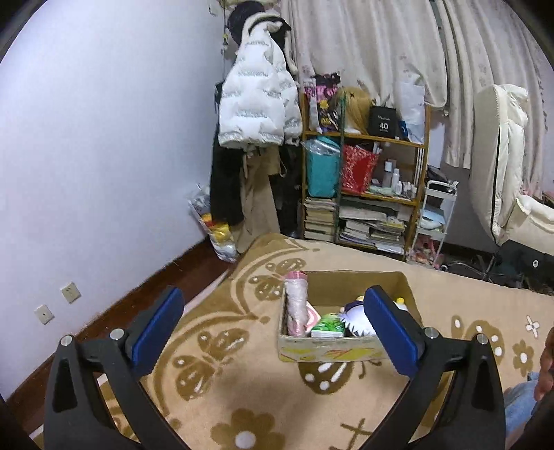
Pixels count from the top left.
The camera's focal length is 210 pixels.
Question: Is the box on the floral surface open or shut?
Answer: Open

Question: Say which is more distant from the camera: the point at (278, 170) or the point seen at (327, 325).
Answer: the point at (278, 170)

Question: How much distance lies between the point seen at (327, 325) and the point at (202, 392), point to point?
Answer: 25.2cm

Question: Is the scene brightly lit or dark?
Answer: Bright

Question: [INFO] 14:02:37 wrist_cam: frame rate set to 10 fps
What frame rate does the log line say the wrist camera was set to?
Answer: 10 fps

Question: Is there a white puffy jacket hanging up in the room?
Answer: Yes, there is

